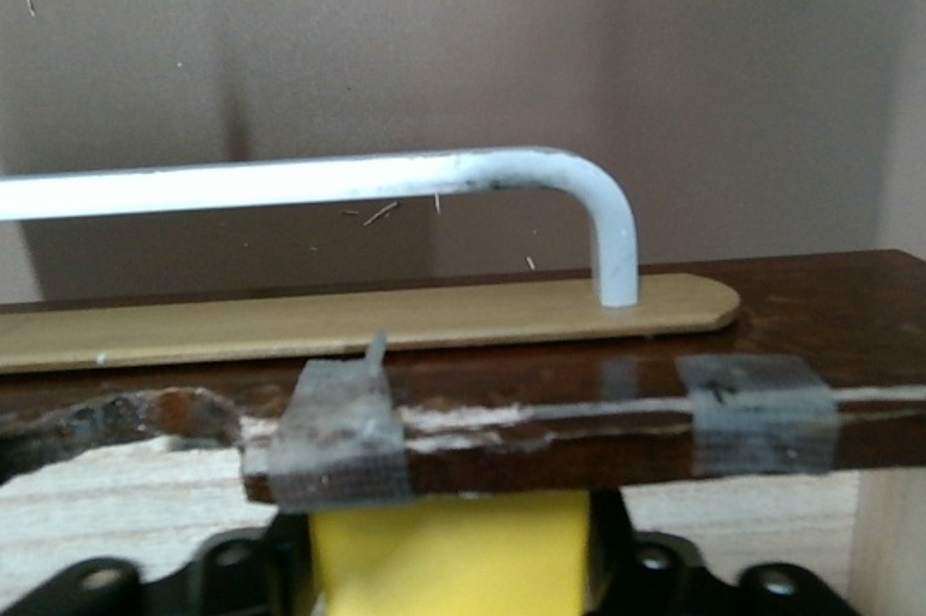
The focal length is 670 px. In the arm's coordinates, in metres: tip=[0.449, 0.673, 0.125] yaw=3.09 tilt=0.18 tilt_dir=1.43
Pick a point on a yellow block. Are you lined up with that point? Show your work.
Yellow block: pixel (450, 584)
Spot straight below the gripper: (466, 496)
Error right in the picture ≈ -0.001 m
Error up in the picture ≈ 0.010 m, after correcting for the viewing angle (in raw pixels, the point is below the landing spot)
Picture right, in the arm's axes = (cos(yaw), sin(yaw)) = (cos(3.09), sin(3.09)) = (-0.999, 0.052)
Picture up, in the arm's axes = (-sin(yaw), cos(yaw)) = (-0.052, -0.999)
Move = error right · picture right + error up · picture up = -0.001 · (-0.999, 0.052) + 0.010 · (-0.052, -0.999) = (0.000, -0.010) m
Goal = tip + move = (0.449, 0.673) + (0.000, -0.010) = (0.449, 0.663) m
Length of the move = √(0.000² + (-0.010)²) = 0.010 m
Lined up (within 0.02 m)? 0.010 < 0.02, so yes
